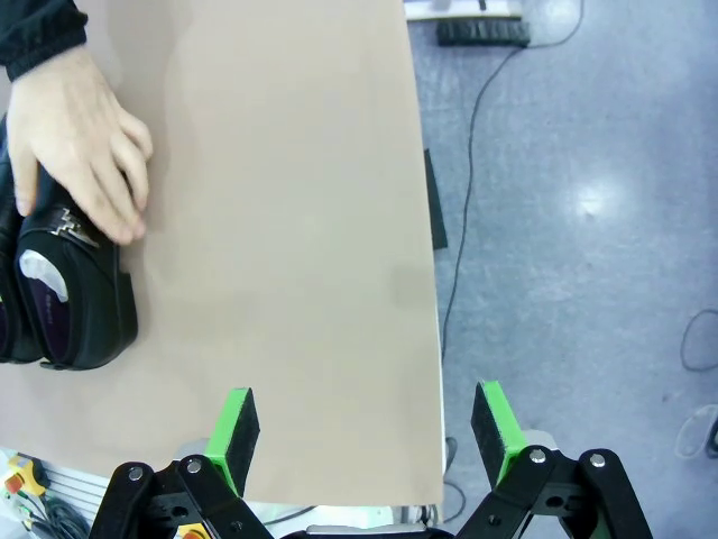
How far is the spot at (x=545, y=213) from where the picture was taken in centimeters? Number only.
114.4
Tell me the distance from the viewpoint to the spot at (x=241, y=194). Measure in centimeters. Number only.
31.7
Estimate the distance between the camera and the spot at (x=285, y=67). Measure in centimeters. Number only.
29.2
For this image, is the spot at (x=451, y=65) less than 70 centimeters away from the camera?
No.
Please tell me the depth of the spot at (x=193, y=367) as seen from the camera. Measure in centimeters. Number only.
35.5
Range to the spot at (x=661, y=172) in centimeters? Number only.
106.1
Guess how far the spot at (x=653, y=74) is from the lens. Measure in centimeters. Number only.
99.4
